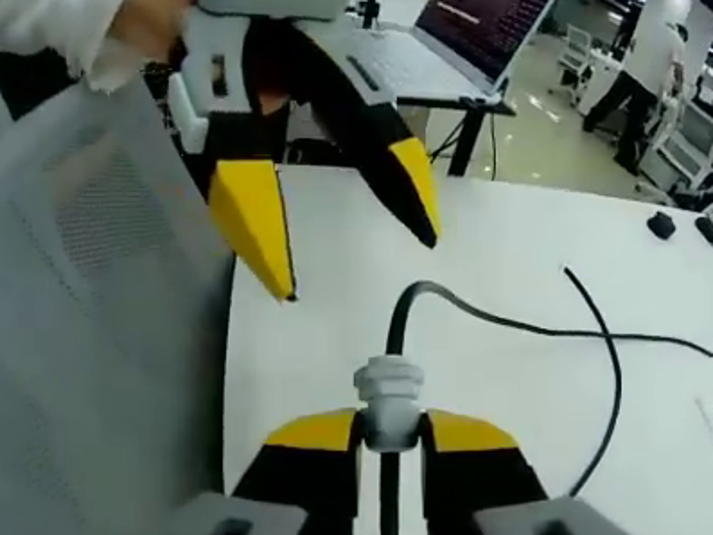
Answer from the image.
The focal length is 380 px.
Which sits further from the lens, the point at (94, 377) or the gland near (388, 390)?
The point at (94, 377).

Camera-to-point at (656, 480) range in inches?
10.4 inches.

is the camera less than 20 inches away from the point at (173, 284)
Yes.

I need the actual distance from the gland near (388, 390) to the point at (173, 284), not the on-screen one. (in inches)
10.2 inches.

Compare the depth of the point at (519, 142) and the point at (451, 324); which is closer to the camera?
The point at (451, 324).

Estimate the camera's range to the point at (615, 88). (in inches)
104.3 inches.

